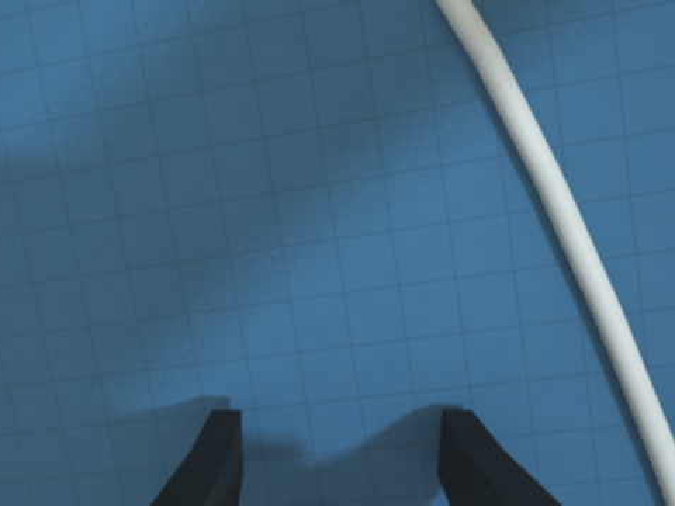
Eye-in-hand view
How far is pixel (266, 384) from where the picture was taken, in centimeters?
13.5 centimeters
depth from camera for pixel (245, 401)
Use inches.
5.3 inches
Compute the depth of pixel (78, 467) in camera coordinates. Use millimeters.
139 millimeters
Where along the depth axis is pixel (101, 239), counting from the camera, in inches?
5.2 inches
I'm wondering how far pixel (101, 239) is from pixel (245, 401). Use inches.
2.2 inches
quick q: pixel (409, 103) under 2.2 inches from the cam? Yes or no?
no
